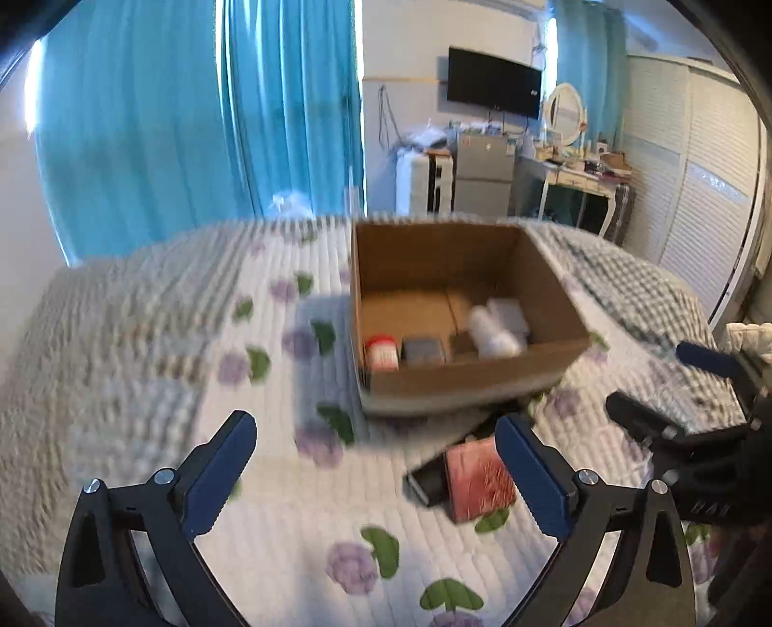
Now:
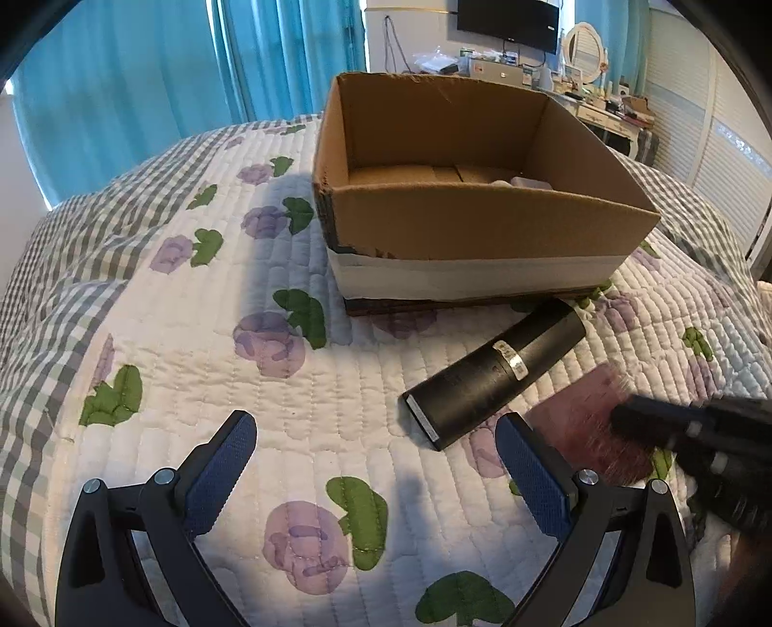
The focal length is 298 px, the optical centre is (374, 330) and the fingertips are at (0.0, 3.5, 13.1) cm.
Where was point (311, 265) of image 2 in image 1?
[338, 382]
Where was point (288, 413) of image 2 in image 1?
[335, 489]
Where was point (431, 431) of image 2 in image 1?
[424, 497]
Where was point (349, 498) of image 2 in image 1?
[375, 538]
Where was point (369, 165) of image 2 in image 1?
[375, 290]
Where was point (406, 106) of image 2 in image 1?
[407, 248]
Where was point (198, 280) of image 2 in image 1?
[260, 394]
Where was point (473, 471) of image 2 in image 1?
[451, 521]
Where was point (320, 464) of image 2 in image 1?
[355, 519]
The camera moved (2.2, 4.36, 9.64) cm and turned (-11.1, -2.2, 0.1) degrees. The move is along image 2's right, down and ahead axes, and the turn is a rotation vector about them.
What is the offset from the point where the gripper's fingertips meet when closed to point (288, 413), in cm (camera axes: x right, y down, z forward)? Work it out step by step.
Same point in image 1: (335, 489)
Lens distortion: large, but it has little effect on this depth
Without the rotation = (335, 489) rotated by (11.1, 2.2, -0.1) degrees = (349, 421)
Shift in x = 349 − 288 = 61 px
Pixels from centre = 349 − 374 = -25 px
Depth = (focal length × move right − pixels from centre × move ahead) / shift = (298 × 2.2 − (-25) × 9.64) / 61 = (655.6 − (-241)) / 61 = 896.6 / 61 = 14.7 cm
Right of the camera ≈ -4.5 cm
Down from the camera ≈ 4.3 cm
From the fingertips = (right, down, depth) − fingertips = (-4.5, 4.3, 14.7) − (0.0, 3.5, 13.1) = (-4.5, 0.8, 1.6) cm
If I closed now, would that point be between the fingertips? maybe
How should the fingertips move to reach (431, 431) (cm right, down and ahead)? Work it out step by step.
Same point in image 1: (424, 497)
Lens distortion: too large to triangulate
Depth ≈ 15.4 cm
Right of the camera ≈ 3.1 cm
Down from the camera ≈ 5.6 cm
From the fingertips = (right, down, depth) − fingertips = (3.1, 5.6, 15.4) − (0.0, 3.5, 13.1) = (3.1, 2.1, 2.3) cm
If I closed now, would that point be between the fingertips? no
